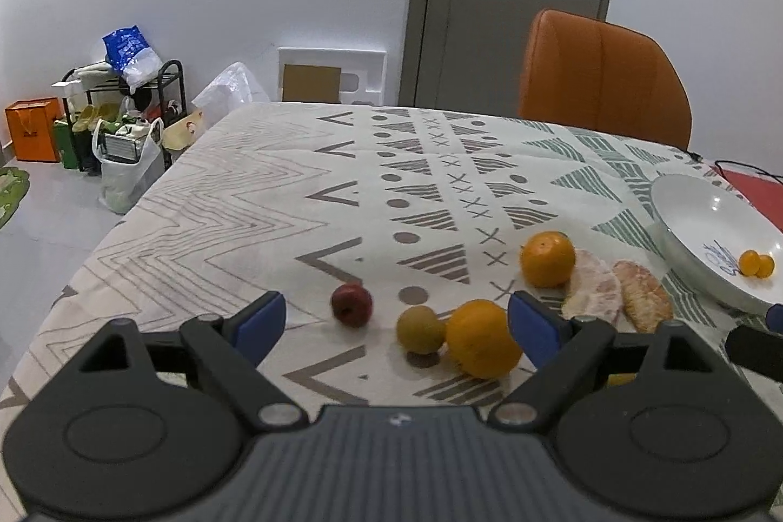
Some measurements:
Input: To pan the camera from the small orange fruit located at x=548, y=258 toward the round brownish-green fruit located at x=418, y=326, which way should it not turn, left or right?
Output: right
Input: If the two objects switched spots, which would shift left in the camera's view, the small red fruit located at x=349, y=302 or the small orange fruit located at x=548, y=258?
Output: the small orange fruit
